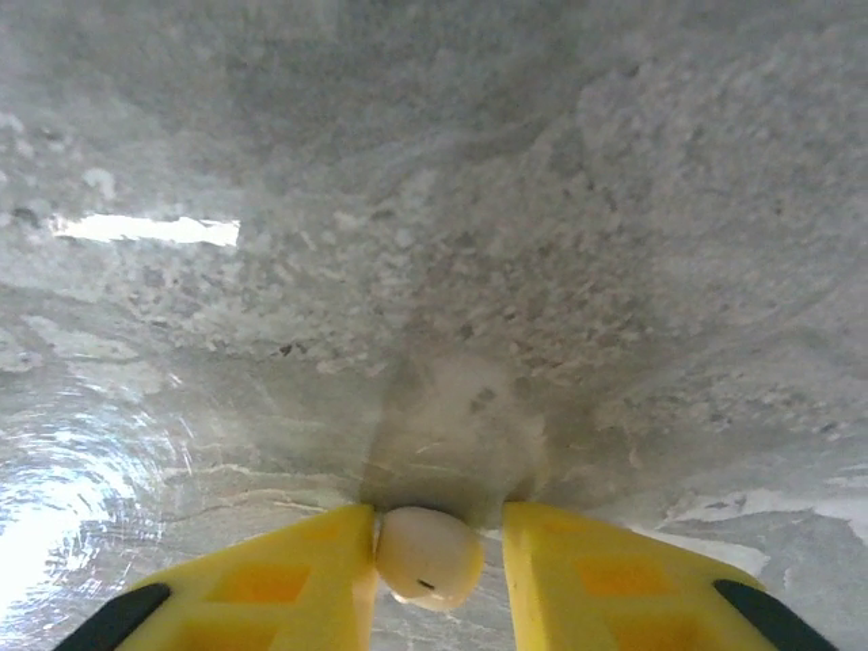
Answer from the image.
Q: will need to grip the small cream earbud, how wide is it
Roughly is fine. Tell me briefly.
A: Somewhere near 2cm.
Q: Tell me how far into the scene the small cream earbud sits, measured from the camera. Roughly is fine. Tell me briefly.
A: 8cm or so.
